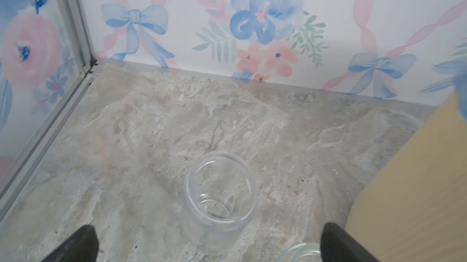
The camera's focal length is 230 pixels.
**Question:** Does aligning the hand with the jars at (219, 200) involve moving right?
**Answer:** Yes

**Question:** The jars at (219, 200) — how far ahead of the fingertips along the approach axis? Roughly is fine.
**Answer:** 18 cm

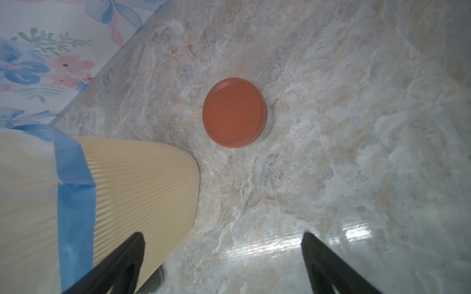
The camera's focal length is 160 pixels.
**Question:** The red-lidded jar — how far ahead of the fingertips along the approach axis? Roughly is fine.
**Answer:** 14 cm

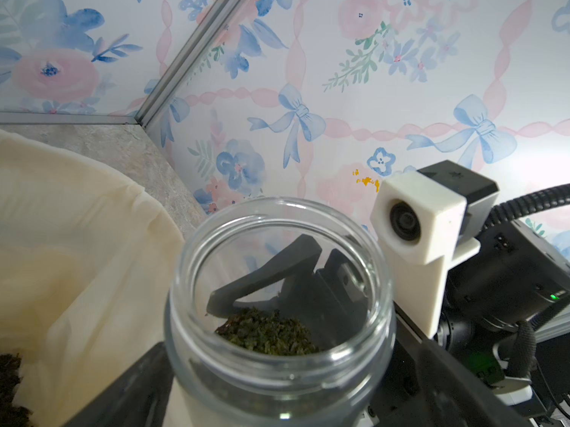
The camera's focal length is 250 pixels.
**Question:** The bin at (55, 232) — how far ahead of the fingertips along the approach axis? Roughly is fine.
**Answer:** 12 cm

